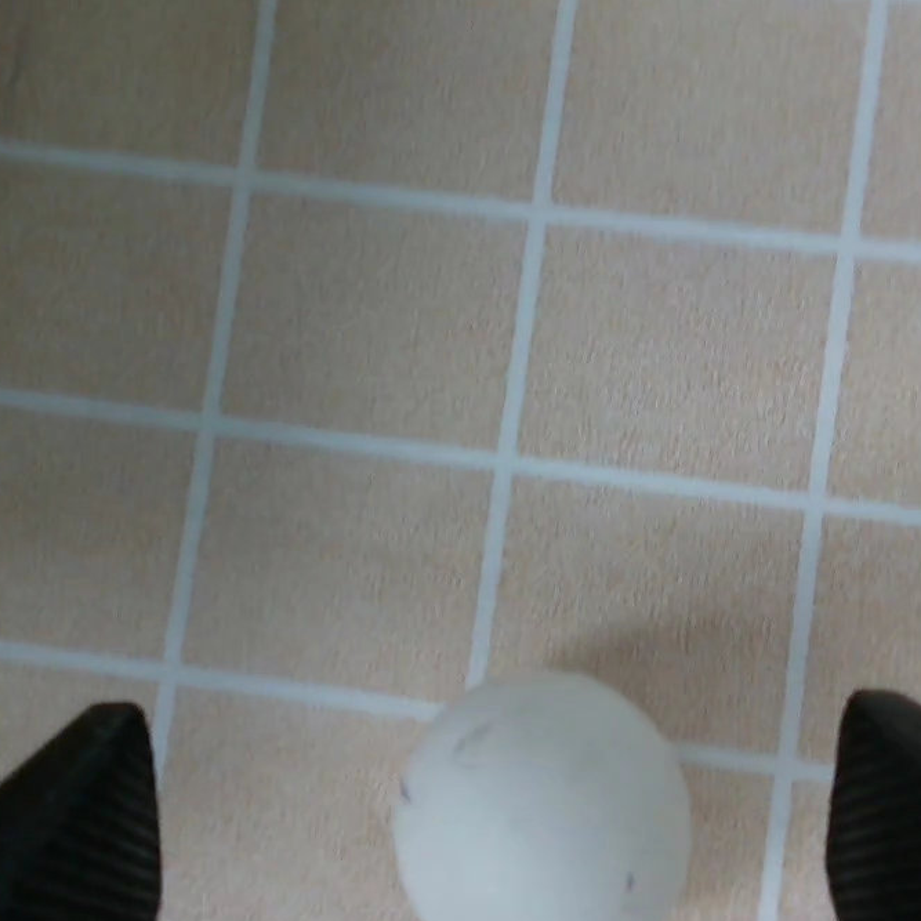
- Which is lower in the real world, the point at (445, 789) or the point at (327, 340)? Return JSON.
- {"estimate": "point at (327, 340)"}
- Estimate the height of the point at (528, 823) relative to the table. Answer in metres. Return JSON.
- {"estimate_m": 0.038}
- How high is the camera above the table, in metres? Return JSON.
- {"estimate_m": 0.193}
